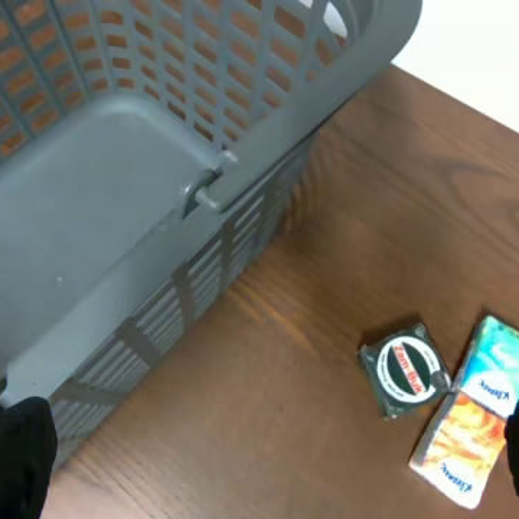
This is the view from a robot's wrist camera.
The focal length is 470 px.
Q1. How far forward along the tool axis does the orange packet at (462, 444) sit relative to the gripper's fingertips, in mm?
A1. roughly 201mm

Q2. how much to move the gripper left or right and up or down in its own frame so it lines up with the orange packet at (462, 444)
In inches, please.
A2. 5.8in right; 8.9in down

